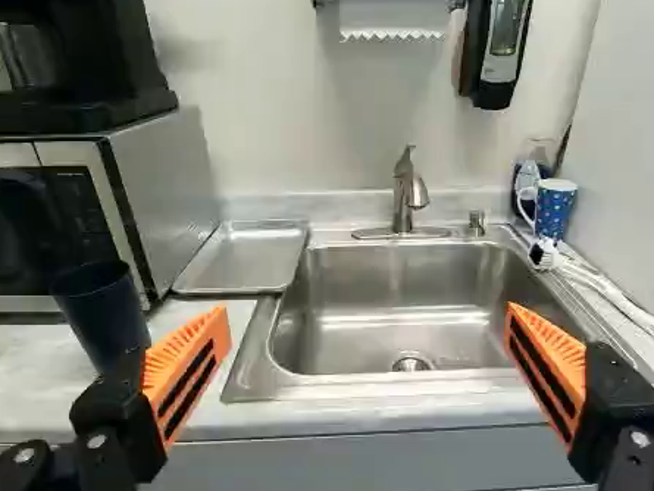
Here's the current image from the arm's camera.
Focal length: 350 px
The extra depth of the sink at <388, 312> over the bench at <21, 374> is 30.9 centimetres.
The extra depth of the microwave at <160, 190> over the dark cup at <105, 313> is 16.9 centimetres.
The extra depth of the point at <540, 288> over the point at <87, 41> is 10.5 centimetres.
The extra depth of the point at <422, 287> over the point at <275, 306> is 19.7 centimetres.
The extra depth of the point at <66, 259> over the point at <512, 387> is 11.4 centimetres.
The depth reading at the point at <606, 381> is 10.9 centimetres.
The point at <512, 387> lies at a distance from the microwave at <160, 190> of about 62.3 centimetres.
